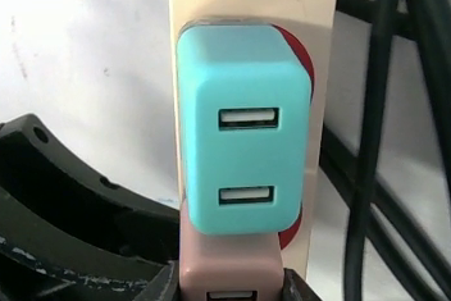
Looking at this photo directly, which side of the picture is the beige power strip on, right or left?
Right.

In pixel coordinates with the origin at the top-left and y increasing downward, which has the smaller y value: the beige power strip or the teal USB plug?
The beige power strip.

